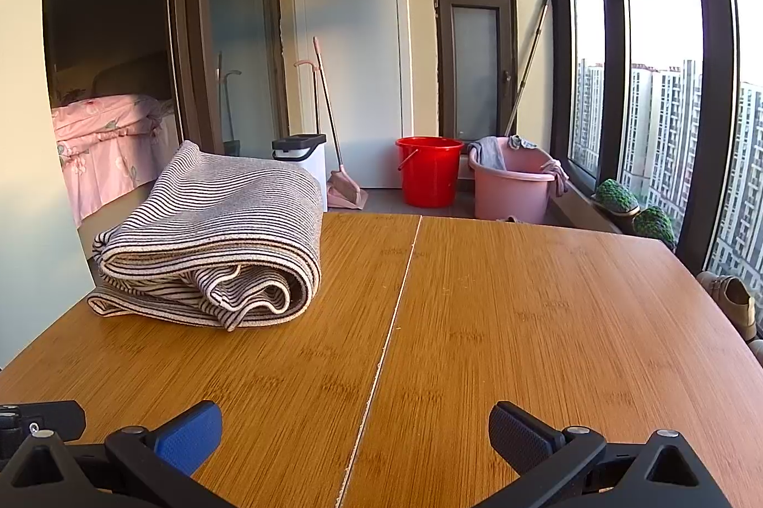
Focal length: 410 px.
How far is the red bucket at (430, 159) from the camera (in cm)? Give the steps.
True size ~ 28.1 cm
Opposite edges: (401, 172), (458, 172)
Size in the image = 458 - 401 = 57 px
Depth = focal length * true size / size in the image = 410 * 28.1 / 57 = 202.1 cm
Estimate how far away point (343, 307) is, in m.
0.27
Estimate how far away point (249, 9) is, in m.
1.77
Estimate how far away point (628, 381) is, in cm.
19.1
